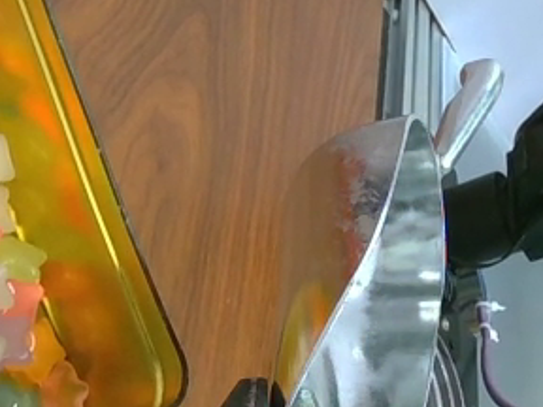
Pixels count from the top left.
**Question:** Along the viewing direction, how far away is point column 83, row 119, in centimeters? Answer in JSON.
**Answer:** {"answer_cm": 22.3}

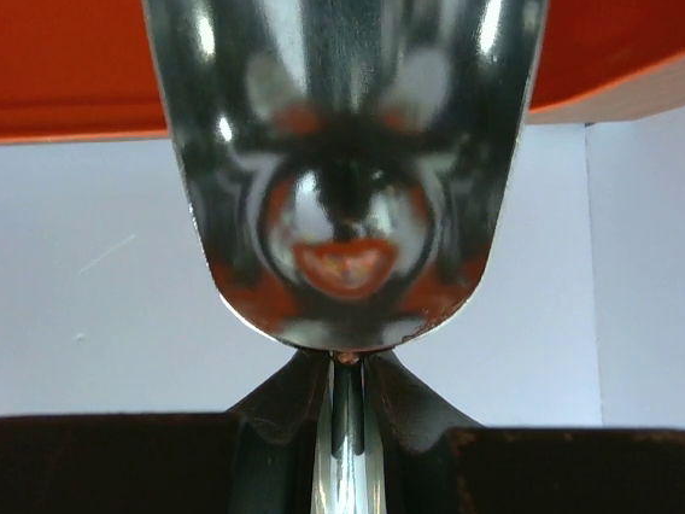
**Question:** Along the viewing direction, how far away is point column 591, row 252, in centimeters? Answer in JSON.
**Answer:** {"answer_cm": 57.5}

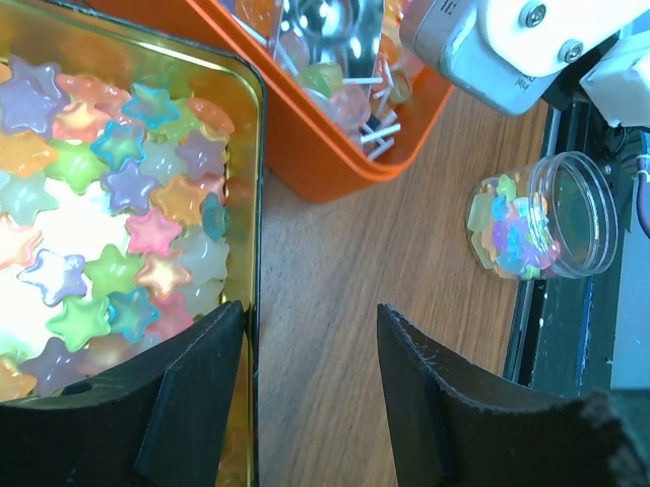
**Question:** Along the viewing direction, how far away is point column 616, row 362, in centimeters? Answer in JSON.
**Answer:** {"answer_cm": 36.9}

